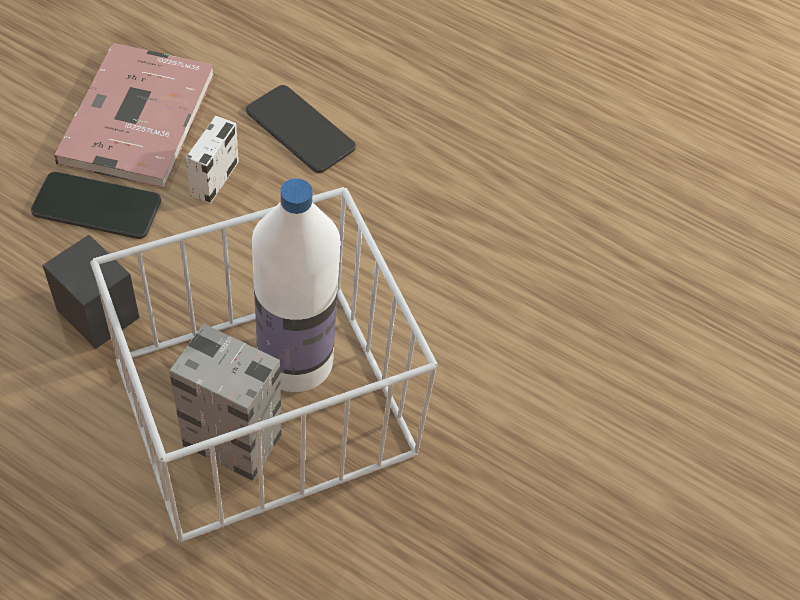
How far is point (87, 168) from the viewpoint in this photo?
1424 mm

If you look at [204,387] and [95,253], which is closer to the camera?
[204,387]

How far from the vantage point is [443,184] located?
1.46 m

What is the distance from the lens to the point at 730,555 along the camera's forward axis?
120.5 cm

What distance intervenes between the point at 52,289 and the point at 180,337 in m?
0.15

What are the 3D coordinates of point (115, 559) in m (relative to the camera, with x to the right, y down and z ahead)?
(-0.294, 0.269, 1.147)

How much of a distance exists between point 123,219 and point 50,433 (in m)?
0.30

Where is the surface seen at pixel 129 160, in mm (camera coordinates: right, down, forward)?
(-346, -178, 1416)

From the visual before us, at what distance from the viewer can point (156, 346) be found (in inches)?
50.35

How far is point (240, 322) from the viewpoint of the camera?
131.0 cm

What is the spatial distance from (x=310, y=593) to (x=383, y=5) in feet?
2.93

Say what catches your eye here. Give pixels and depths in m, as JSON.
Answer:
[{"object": "phone", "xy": [301, 128], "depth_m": 1.484}]

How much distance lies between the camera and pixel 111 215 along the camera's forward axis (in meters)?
1.38

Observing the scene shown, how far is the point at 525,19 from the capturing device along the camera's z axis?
1.65m

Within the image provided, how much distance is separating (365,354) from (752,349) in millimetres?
475

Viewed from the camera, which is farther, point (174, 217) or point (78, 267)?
point (174, 217)

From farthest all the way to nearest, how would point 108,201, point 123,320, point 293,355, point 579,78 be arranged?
point 579,78 → point 108,201 → point 123,320 → point 293,355

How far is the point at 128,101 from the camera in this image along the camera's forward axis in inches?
57.93
